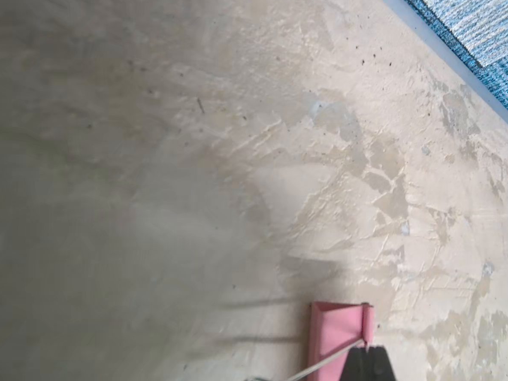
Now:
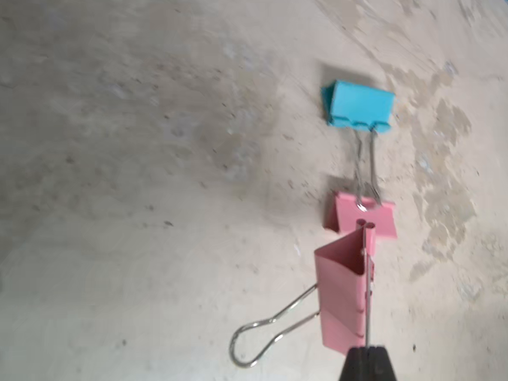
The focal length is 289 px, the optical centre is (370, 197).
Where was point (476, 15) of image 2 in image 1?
[504, 179]
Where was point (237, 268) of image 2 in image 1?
out of view
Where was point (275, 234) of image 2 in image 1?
out of view
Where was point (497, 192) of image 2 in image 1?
out of view
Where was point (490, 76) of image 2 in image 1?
out of view
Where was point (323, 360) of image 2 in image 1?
out of view
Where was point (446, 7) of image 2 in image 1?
[479, 195]
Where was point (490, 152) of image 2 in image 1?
out of view
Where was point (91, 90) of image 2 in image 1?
out of view
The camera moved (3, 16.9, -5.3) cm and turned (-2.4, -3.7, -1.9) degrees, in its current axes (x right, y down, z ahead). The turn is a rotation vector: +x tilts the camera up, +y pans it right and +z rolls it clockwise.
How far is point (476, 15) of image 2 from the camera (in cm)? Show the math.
Same point in image 1: (504, 179)
Lens distortion: small, but non-square pixels can throw off triangulation
Estimated depth ≈ 32.5 cm
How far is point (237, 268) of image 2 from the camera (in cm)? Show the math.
Same point in image 1: out of view, so can't triangulate
Estimated depth ≈ 15.4 cm
